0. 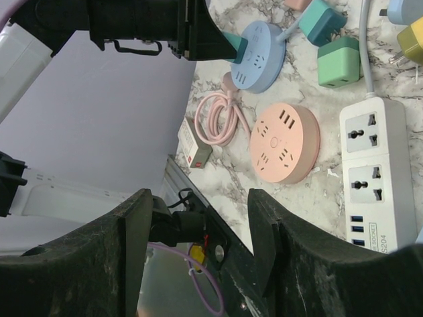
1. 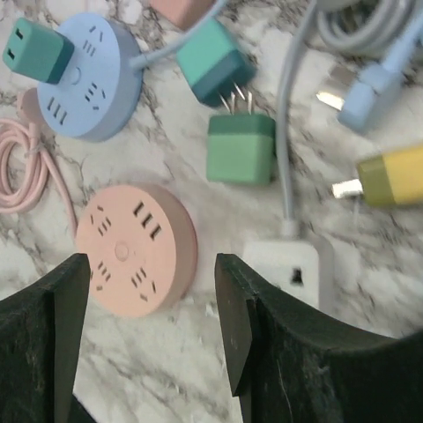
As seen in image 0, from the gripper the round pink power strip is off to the right.
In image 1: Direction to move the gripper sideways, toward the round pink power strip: left.
